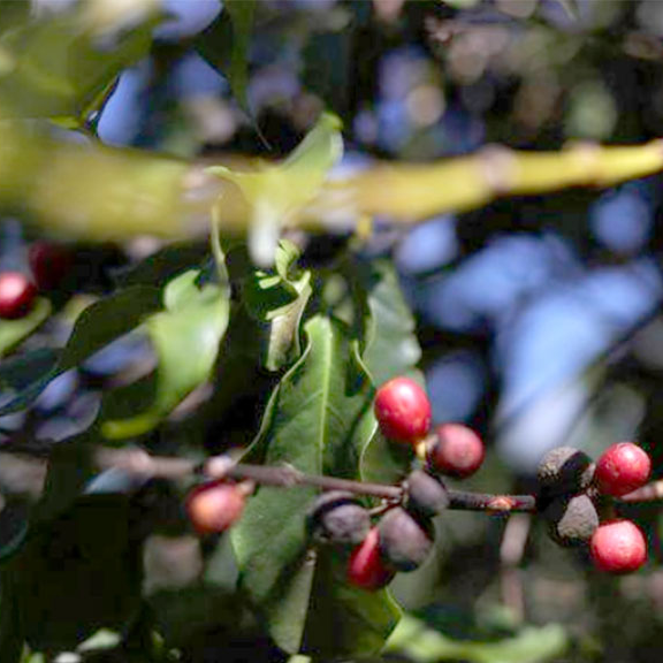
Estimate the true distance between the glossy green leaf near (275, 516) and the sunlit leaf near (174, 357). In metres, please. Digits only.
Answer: 0.062
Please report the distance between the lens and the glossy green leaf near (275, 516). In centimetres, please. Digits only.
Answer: 45.9
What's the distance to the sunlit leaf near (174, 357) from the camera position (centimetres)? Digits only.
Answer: 41.0
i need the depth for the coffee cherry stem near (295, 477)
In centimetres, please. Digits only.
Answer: 41.7
